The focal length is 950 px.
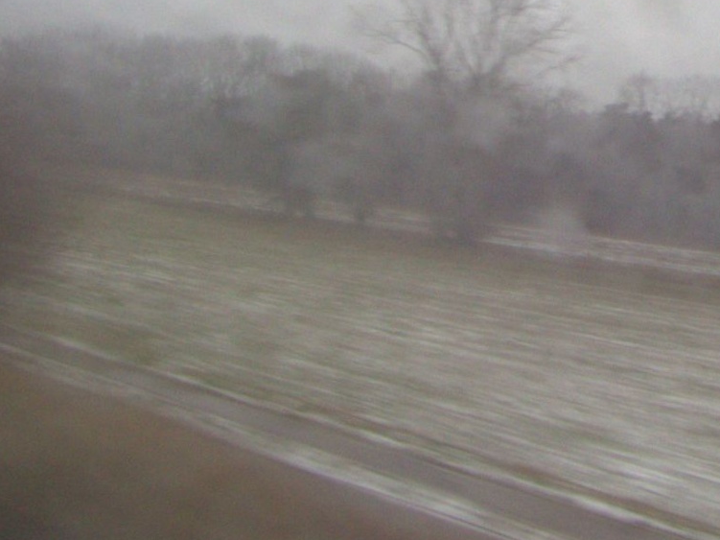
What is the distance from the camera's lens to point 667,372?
25.8 m

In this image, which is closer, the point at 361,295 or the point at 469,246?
the point at 361,295

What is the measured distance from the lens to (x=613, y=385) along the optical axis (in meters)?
23.5

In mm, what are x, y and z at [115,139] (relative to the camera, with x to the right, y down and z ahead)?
(-2544, -1372, 11094)

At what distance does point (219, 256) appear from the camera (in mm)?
48594

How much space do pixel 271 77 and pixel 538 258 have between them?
2755 cm

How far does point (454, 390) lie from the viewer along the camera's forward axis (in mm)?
21173

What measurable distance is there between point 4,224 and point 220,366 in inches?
461

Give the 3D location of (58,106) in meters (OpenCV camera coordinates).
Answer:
(-3.04, -1.66, 10.85)

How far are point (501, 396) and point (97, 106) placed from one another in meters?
12.8

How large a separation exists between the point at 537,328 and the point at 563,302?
9.34 meters

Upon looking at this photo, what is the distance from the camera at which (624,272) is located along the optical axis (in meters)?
59.4

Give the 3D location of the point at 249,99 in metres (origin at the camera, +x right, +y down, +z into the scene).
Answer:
(-8.13, -12.67, 76.53)

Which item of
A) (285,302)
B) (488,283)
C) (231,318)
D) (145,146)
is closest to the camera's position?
(145,146)

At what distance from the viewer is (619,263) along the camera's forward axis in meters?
65.3

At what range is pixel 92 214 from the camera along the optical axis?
11.6 m

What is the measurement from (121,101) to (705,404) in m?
16.0

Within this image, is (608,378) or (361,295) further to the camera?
(361,295)

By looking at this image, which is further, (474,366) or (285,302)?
(285,302)

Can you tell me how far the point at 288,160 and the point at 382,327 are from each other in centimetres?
4632

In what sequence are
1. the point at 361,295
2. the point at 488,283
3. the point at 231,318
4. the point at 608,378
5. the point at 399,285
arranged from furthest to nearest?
the point at 488,283 > the point at 399,285 > the point at 361,295 > the point at 231,318 > the point at 608,378

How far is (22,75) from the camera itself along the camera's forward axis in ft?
35.6

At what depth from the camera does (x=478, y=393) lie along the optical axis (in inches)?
833
